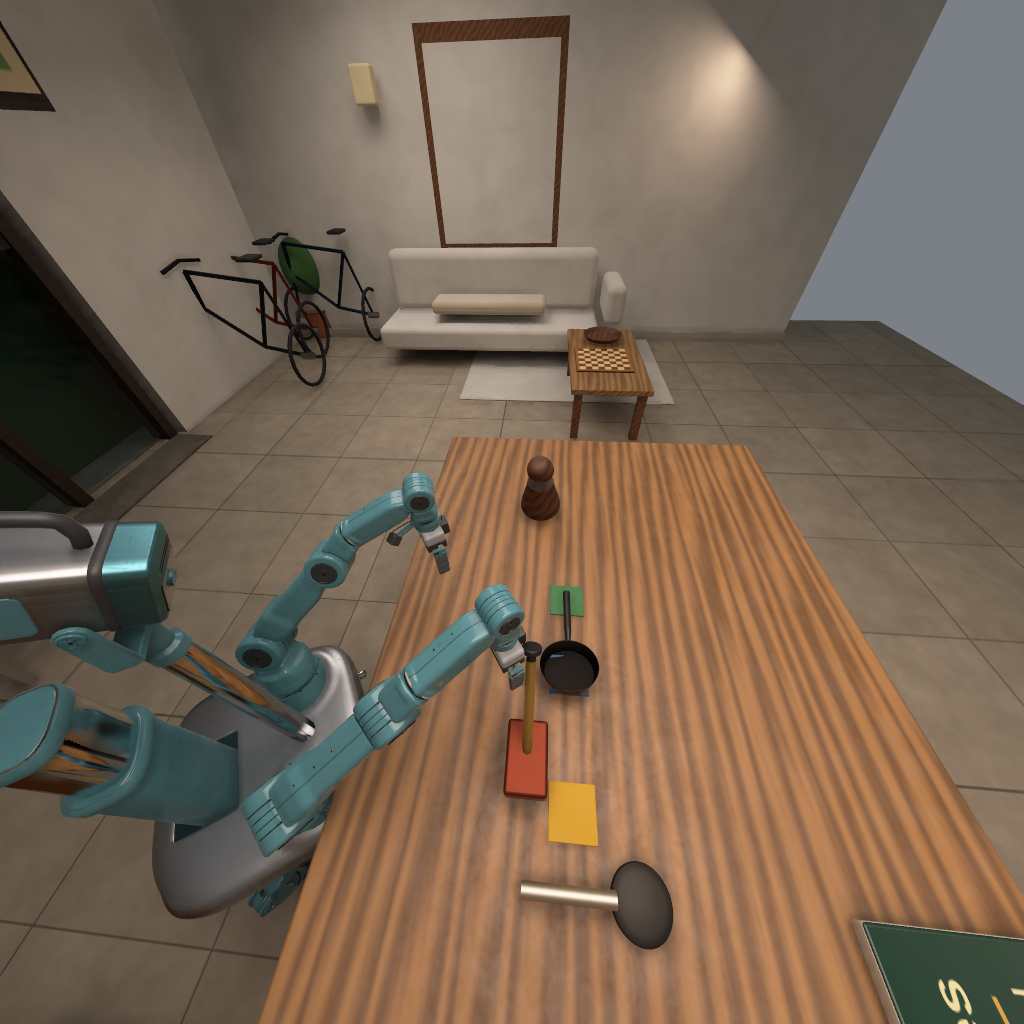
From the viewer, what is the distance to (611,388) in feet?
8.785

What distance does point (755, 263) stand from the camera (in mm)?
3799

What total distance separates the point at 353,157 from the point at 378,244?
677mm

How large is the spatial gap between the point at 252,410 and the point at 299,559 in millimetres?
2095

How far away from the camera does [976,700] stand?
1.599 m

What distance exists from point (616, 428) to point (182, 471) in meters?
3.471

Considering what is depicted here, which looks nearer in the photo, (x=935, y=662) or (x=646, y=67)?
(x=935, y=662)

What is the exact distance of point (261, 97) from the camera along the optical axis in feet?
10.588

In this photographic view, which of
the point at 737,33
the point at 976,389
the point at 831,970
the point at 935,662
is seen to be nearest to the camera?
the point at 831,970

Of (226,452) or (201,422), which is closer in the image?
(226,452)

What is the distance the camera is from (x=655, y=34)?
110.95 inches

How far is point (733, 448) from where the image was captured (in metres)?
1.626

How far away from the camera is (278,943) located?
1.154 metres

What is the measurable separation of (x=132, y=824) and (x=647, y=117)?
18.112ft

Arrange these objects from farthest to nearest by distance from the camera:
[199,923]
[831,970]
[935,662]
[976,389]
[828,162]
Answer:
[976,389]
[828,162]
[935,662]
[199,923]
[831,970]

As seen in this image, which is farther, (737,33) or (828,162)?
(828,162)

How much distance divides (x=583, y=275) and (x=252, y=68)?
3.303m

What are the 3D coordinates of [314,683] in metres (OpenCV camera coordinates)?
(-0.543, 0.472, 1.004)

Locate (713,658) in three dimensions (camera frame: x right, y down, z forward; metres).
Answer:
(0.544, 0.395, 0.984)

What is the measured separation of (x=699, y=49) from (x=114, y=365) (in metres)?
5.068

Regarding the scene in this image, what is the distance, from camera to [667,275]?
3936 millimetres

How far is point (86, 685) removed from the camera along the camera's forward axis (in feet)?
5.630

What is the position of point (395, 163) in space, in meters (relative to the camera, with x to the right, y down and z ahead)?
(-1.107, -3.312, 3.467)
